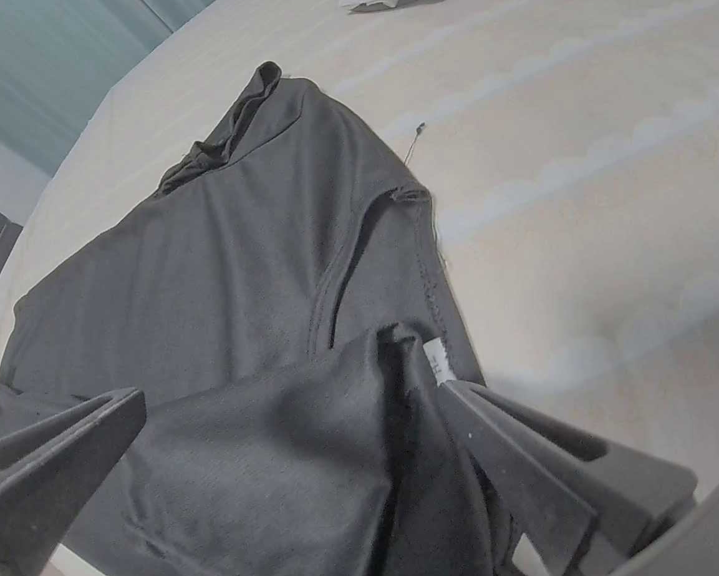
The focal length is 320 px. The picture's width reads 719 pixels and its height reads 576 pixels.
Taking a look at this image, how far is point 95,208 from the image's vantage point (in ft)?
1.200

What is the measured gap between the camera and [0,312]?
0.441 meters

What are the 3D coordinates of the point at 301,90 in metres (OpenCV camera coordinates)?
(-0.043, -0.165, 0.237)

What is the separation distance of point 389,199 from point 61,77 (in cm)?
212.4

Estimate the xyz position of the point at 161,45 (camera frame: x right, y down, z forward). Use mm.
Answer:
(-702, -891, 827)

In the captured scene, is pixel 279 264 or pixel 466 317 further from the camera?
pixel 279 264

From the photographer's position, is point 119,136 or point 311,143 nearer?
point 311,143

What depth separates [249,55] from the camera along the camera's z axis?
34.8cm

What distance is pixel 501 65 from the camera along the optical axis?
17.6cm

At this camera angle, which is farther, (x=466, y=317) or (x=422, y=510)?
(x=466, y=317)

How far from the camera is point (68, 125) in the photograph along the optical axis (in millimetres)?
1316

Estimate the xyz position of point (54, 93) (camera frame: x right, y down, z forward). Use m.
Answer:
(-1.723, -1.078, 1.093)

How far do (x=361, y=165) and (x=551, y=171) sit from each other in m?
0.099

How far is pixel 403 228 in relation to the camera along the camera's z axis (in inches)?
6.31

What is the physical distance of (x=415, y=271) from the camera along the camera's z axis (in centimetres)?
15.2

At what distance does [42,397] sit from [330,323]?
333 mm

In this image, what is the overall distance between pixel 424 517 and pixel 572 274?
4.20 inches

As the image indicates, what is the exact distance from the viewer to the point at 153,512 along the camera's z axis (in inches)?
5.27

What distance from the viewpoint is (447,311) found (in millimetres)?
140

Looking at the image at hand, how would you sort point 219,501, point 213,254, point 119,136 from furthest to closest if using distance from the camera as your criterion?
1. point 119,136
2. point 213,254
3. point 219,501

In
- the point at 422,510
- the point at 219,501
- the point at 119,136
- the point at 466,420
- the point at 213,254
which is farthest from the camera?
the point at 119,136

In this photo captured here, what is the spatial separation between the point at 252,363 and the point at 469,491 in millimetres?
114

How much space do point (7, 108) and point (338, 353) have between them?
2.596 meters
